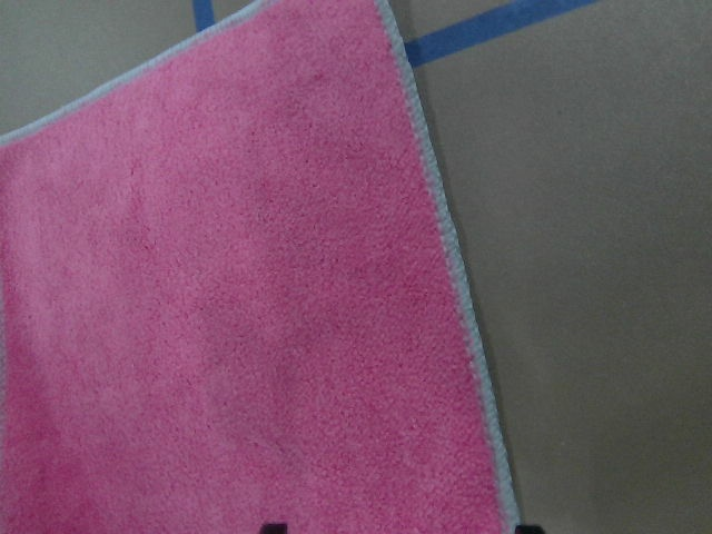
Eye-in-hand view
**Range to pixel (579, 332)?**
16.2 cm

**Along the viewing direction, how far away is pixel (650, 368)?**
15.3 cm

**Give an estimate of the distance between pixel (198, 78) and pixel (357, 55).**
7.7 cm

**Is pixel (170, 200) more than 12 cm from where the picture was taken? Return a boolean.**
true

